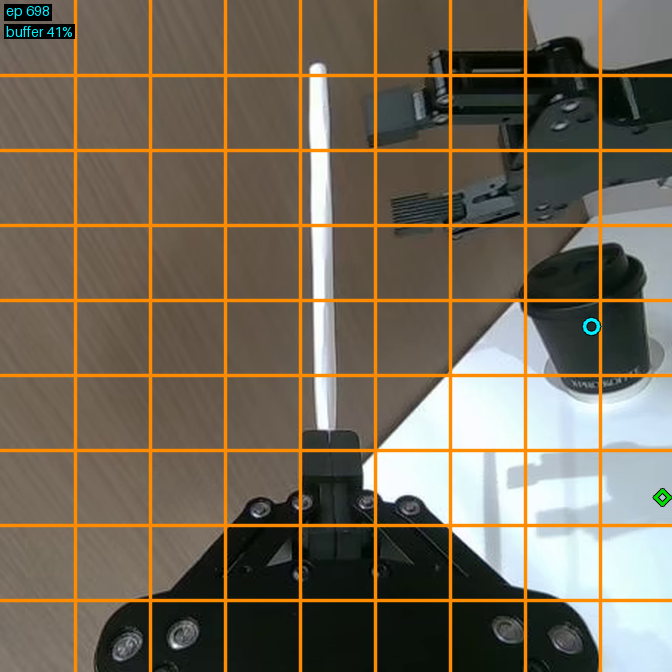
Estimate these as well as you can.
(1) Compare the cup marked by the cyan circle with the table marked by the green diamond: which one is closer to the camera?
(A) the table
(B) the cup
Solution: A
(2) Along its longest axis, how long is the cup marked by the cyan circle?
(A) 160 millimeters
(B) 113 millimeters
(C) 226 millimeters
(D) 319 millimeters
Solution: B
